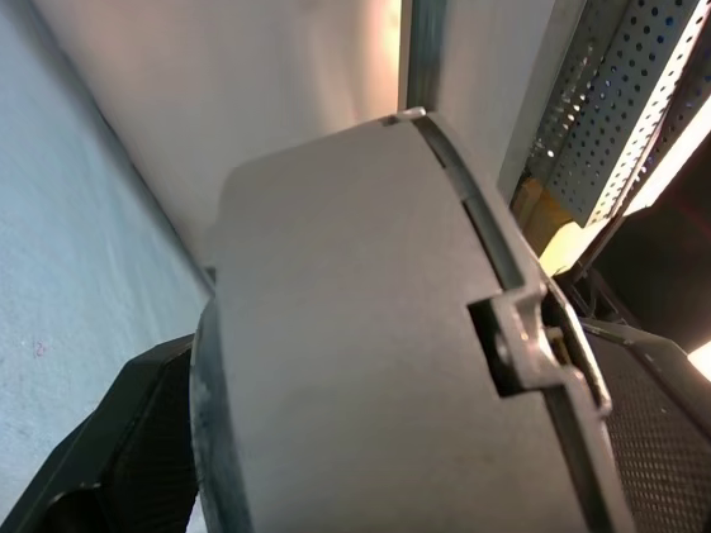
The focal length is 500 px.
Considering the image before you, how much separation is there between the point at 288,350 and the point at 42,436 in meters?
0.218

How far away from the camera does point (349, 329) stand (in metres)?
0.063

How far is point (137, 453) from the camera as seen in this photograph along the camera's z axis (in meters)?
0.066

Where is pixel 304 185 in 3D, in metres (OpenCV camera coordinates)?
(-0.008, -0.012, 0.076)

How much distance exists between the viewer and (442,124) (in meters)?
0.077

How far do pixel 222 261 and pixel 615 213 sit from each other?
0.935 m

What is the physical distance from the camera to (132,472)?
6.4cm

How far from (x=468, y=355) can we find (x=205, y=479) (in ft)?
0.121

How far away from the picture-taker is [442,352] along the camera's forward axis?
0.061m

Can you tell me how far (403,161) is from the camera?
0.073 meters

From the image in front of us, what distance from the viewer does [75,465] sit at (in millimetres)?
61

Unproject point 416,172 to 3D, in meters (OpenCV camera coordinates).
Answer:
(0.009, -0.013, 0.071)

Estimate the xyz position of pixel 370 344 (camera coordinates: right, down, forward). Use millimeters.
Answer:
(2, 10, 62)

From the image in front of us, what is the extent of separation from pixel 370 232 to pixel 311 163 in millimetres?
18

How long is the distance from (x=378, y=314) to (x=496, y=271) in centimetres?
1.6

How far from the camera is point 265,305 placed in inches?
2.59

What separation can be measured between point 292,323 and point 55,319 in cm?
28.0

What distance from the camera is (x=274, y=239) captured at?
71mm
